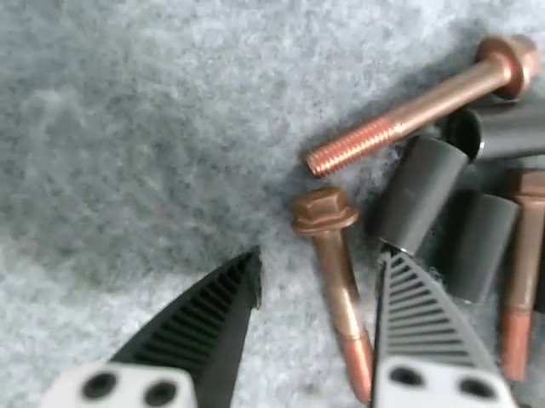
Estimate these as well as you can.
Looking at the copper bolt at (338, 275) and point (418, 315), the camera sits closer to point (418, 315).
Looking at point (54, 71) and point (496, 194), the camera sits closer to point (54, 71).
Measured point to point, the copper bolt at (338, 275) and point (474, 189) are 5.6 cm apart.
The distance of point (100, 291) from point (54, 71) is about 6.4 cm.
Measured in 3D, the distance from point (237, 83) to point (496, 194) is 9.3 cm.
